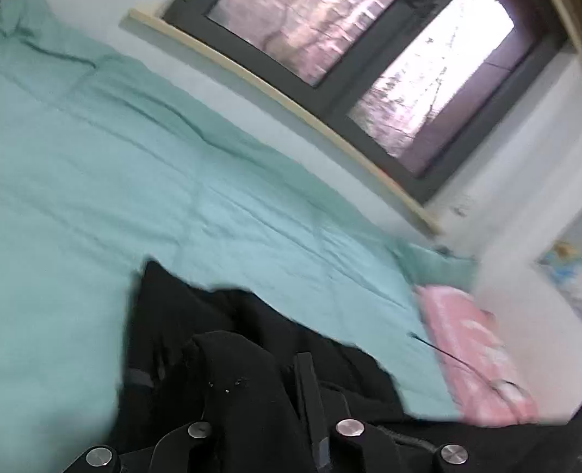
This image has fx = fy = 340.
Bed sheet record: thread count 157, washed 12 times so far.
Q1. Estimate depth: the green bedsheet at pixel column 11, row 241. Give it in centimeters. Just the number.
A1. 27.4

Q2. Find the depth of the spot at column 414, row 133. Give it in centimeters. Just the number.
A2. 126.2

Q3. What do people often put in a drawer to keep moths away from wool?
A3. Cedar blocks or lavender sachets

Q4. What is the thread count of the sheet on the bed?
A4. The sheet's thread count is 157.

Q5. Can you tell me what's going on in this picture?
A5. A tilted view shows a bed with a pale green sheet, a dark garment lying on it, a pink pillow off to the right, and a window behind, with parts of a dark gripper along the bottom edge.

Q6. The spot at column 544, row 353 is further than the teal-sheeted bed at pixel column 38, row 229 by how much (centimeters)? Just the number.
A6. 63.8

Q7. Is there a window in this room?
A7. Yes, there is a dark-framed window beyond the bed.

Q8. 200 cm: is the spot at column 175, row 58 farther than that from the camera? Answer yes or no.
A8. no

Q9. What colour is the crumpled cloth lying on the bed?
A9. The crumpled cloth is black.

